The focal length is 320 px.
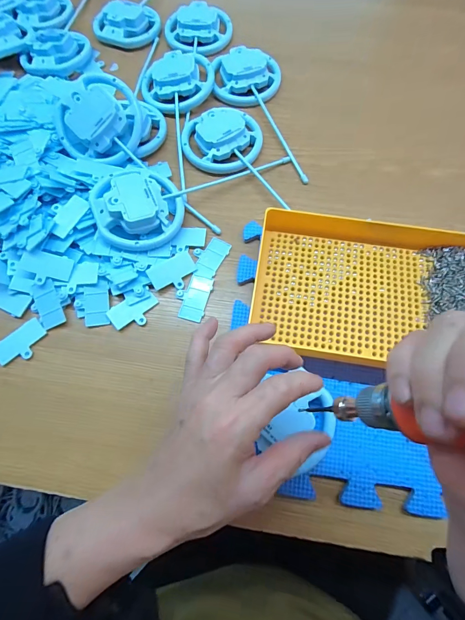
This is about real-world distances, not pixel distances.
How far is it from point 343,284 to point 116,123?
326 millimetres

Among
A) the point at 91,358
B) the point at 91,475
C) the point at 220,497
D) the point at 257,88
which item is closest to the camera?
the point at 220,497

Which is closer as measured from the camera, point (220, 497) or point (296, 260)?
point (220, 497)

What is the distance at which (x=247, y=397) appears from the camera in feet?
0.617

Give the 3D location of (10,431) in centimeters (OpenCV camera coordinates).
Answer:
(-21.4, 11.7, 30.4)

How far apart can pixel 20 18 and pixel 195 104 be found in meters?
0.341

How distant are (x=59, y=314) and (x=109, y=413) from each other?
11.7cm

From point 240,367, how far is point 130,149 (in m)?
0.331

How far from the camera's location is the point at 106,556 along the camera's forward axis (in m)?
0.175

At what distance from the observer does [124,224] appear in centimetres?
34.5

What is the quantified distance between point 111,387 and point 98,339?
0.053 m

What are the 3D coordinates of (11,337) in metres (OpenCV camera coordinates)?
(-0.227, 0.029, 0.325)

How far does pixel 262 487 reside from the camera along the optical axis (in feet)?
0.617

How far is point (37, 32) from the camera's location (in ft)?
1.599

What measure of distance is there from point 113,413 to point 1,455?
10.5 centimetres

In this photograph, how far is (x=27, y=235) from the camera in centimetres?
33.9

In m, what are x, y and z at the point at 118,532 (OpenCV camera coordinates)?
(-0.064, 0.126, 0.179)

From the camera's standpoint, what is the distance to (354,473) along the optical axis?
0.911 ft

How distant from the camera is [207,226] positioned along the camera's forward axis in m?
0.374

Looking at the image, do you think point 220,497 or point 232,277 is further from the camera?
point 232,277

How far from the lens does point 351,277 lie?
333mm

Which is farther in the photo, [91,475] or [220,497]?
[91,475]

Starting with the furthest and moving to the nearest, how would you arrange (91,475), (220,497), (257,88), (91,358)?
(257,88)
(91,358)
(91,475)
(220,497)
